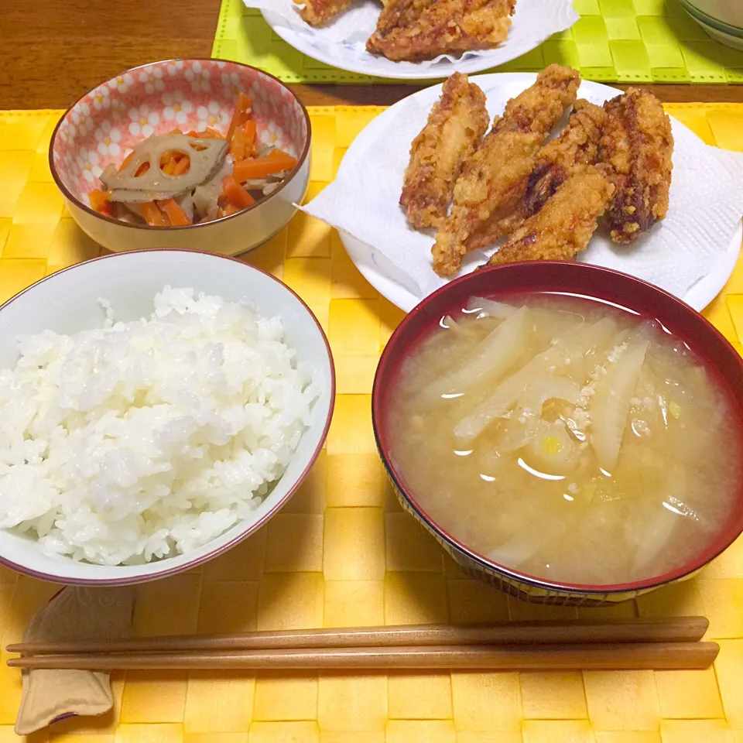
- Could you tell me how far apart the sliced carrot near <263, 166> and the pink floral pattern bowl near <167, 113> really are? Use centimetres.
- 6.7cm
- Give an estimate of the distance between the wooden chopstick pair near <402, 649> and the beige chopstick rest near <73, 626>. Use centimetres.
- 10.6cm
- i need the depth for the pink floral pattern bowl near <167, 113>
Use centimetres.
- 45.5cm
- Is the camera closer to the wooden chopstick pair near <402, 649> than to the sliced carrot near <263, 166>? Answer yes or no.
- yes
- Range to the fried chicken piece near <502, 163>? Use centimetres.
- 41.4cm
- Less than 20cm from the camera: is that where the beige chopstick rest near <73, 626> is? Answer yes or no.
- no
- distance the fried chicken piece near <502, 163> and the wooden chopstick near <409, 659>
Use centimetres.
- 20.6cm
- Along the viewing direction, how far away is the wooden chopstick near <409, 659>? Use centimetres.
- 31.4cm
